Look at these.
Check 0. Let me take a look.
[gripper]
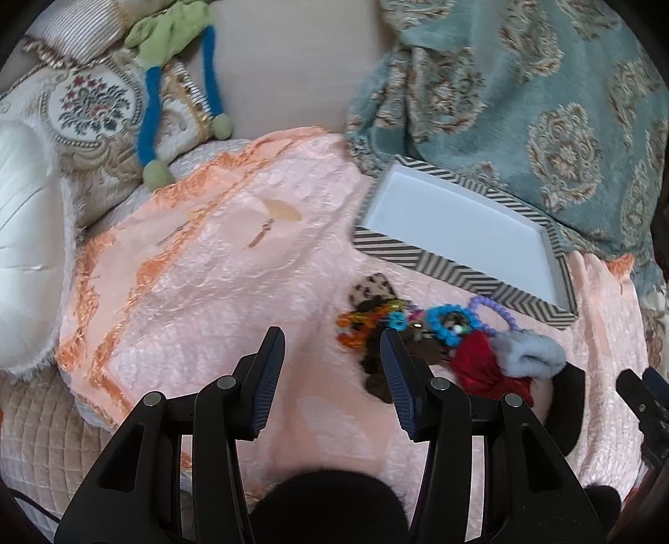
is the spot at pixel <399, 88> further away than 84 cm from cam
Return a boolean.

False

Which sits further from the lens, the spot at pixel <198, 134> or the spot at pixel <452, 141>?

spot at pixel <198, 134>

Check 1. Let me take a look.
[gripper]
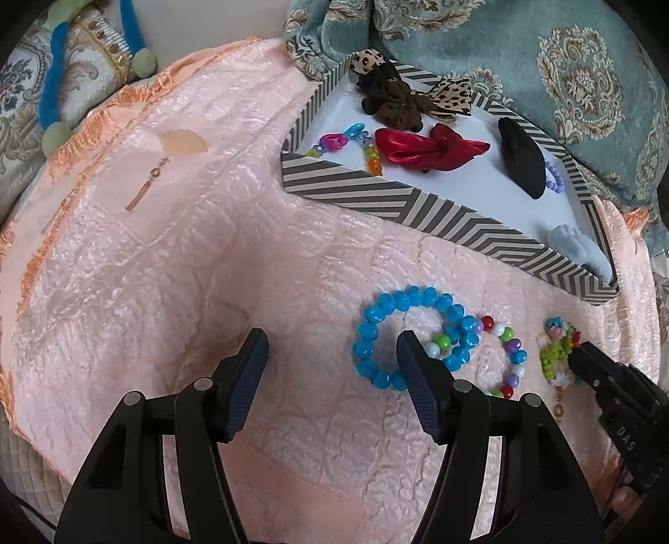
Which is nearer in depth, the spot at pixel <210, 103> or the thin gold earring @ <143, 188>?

thin gold earring @ <143, 188>

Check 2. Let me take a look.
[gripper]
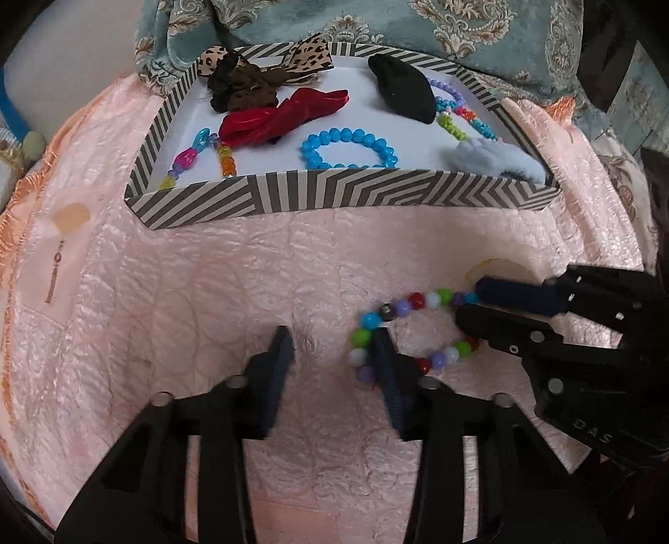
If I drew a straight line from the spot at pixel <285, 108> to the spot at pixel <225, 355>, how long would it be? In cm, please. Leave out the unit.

15.9

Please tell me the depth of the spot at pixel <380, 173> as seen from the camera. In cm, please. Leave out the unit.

12.5

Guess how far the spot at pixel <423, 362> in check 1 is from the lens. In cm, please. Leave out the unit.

8.8

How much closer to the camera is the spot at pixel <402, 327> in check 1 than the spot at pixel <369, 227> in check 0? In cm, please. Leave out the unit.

20.1

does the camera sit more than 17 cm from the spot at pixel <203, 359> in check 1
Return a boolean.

False

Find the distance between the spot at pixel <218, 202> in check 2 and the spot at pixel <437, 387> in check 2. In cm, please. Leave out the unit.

13.5

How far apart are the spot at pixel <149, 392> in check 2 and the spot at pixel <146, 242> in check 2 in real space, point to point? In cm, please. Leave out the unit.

9.0

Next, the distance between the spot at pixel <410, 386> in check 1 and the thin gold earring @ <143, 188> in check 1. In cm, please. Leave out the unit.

22.5

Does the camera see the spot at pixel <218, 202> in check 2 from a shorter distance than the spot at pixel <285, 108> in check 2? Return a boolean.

True

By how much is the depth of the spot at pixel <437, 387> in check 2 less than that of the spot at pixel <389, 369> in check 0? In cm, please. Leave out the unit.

2.4

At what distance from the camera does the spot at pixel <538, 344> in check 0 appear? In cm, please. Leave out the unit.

16.7

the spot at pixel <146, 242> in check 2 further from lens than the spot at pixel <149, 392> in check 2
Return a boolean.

True

